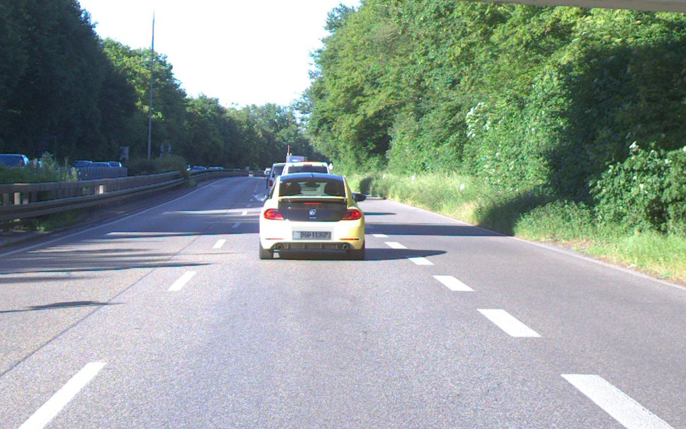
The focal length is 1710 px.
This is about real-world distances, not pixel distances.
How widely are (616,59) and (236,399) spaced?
30.2 meters

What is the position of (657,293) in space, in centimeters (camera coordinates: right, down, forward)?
(406, 101, 2205)

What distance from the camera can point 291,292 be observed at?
21.4m

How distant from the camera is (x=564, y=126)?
46.2 meters

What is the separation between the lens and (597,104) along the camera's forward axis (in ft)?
136

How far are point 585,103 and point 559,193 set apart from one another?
2830mm

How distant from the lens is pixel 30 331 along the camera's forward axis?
52.7ft

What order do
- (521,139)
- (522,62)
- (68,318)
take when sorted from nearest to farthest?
(68,318) < (522,62) < (521,139)

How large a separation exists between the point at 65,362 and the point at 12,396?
2046mm

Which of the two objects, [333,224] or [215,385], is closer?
[215,385]

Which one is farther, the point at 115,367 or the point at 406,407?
the point at 115,367

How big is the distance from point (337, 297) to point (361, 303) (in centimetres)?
79

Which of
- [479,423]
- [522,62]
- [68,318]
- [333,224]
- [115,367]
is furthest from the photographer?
[522,62]

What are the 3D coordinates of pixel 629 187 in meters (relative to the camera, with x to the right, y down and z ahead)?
(6.39, -0.60, 38.12)

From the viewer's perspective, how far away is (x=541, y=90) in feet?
183

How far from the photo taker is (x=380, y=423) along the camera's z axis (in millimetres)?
10590

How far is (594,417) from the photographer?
35.8 feet

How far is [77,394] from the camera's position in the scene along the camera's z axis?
461 inches

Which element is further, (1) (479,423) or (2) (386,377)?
(2) (386,377)

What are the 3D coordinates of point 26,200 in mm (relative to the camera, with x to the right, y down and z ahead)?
(-7434, -330, 40128)

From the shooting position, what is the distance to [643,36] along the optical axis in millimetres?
41156

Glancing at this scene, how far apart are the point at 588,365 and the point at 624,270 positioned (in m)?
13.5

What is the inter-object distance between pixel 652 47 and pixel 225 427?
29213 millimetres
